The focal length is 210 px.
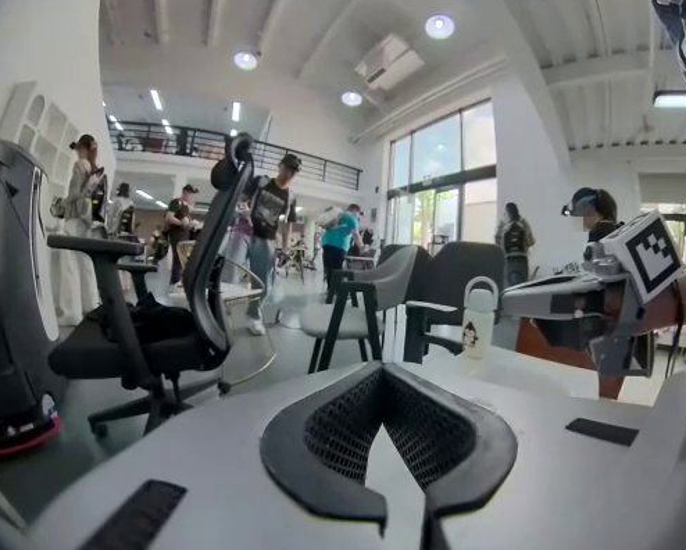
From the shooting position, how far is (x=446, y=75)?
9.563 ft

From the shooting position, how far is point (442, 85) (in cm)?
299.5

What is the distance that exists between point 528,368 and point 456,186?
428.9cm

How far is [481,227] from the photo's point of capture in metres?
3.322

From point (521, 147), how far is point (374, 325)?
3845 mm

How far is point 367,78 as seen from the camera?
3316mm

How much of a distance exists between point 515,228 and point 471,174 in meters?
1.933

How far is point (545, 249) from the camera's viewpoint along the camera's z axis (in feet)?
7.311

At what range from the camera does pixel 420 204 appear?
4.494 metres

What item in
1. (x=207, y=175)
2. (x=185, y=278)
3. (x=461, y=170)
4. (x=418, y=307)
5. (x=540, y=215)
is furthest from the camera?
(x=207, y=175)

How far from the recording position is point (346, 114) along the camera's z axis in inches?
201.80

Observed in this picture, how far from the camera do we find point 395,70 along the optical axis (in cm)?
329.1

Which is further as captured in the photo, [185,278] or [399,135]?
[399,135]

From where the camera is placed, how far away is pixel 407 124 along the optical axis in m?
4.277

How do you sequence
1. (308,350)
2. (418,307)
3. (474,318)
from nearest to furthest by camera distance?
(418,307) → (474,318) → (308,350)

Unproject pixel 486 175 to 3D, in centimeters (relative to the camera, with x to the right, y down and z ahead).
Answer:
(260.7, -183.0, 306.9)

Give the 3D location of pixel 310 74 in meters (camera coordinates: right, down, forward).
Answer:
(-1.004, -4.908, 3.967)

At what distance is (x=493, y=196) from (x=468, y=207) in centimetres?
54.7

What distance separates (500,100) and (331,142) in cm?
432.1

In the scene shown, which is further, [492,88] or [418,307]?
[492,88]

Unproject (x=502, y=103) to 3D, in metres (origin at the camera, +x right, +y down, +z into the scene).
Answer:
(2.731, -3.071, 2.386)

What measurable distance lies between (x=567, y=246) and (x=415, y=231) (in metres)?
3.090

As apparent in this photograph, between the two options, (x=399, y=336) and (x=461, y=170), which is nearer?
(x=399, y=336)
